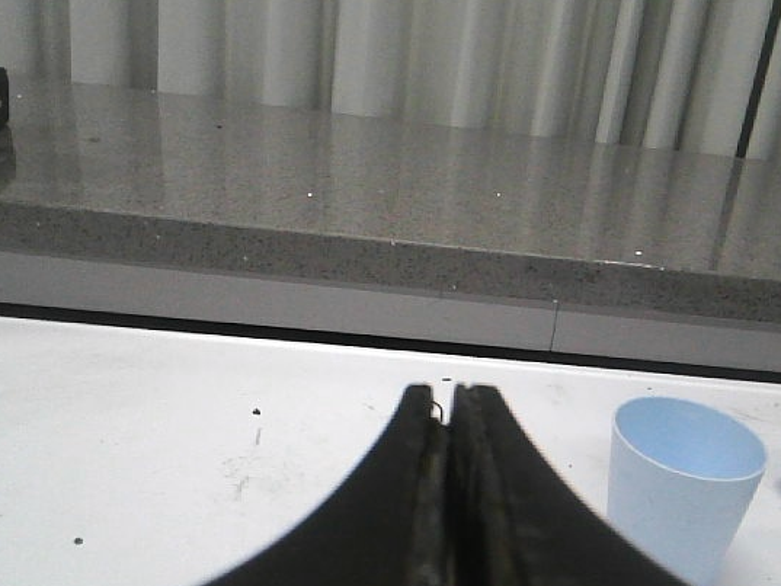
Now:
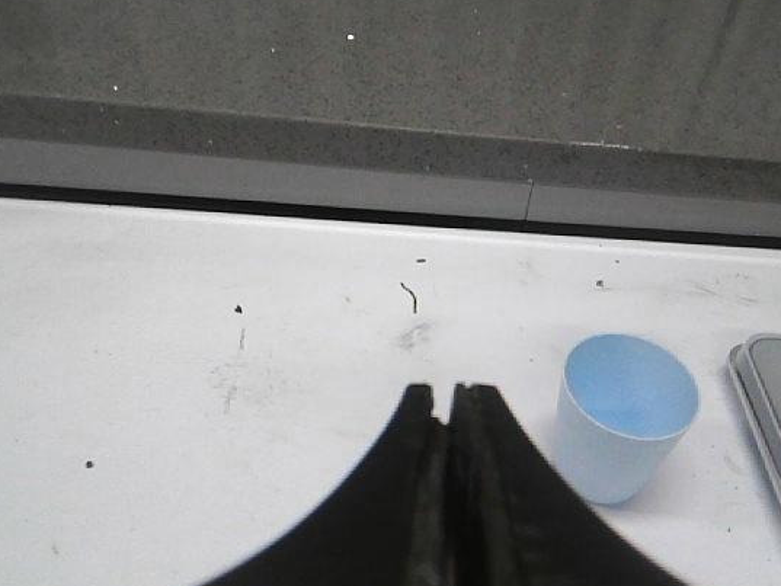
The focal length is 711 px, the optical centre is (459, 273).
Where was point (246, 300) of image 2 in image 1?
[264, 404]
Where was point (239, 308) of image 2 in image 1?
[257, 411]
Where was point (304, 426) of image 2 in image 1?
hidden
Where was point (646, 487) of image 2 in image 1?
out of view
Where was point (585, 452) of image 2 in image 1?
[646, 519]
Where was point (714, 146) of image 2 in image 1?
[734, 270]
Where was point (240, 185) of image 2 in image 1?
[267, 307]
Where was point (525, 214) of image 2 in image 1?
[550, 344]
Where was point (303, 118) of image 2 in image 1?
[336, 235]
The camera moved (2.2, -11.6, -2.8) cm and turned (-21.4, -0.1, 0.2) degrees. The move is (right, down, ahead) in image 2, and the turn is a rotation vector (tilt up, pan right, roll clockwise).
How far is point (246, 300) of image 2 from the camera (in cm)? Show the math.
Match in image 1: (264, 404)
Lens distortion: small
Corrected for the turn = (264, 404) rotated by (21.4, 0.1, -0.2) degrees = (265, 136)
Shift in y = 136 − 300 = -164 px
Pixels from centre = 136 − 273 = -137 px
Depth = (focal length × move down − pixels from centre × move ahead) / shift = (711 × (-11.6) − (-137) × (-2.8)) / (-164) = (-8247.6 − 383.6) / (-164) = -8631.2 / (-164) = 52.6 cm
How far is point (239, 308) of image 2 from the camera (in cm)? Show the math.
Match in image 1: (257, 411)
Lens distortion: small
Corrected for the turn = (257, 411) rotated by (21.4, 0.1, -0.2) degrees = (259, 143)
Shift in y = 143 − 308 = -165 px
Pixels from centre = 143 − 273 = -130 px
Depth = (focal length × move down − pixels from centre × move ahead) / shift = (711 × (-11.6) − (-130) × (-2.8)) / (-165) = (-8247.6 − 364) / (-165) = -8611.6 / (-165) = 52.2 cm
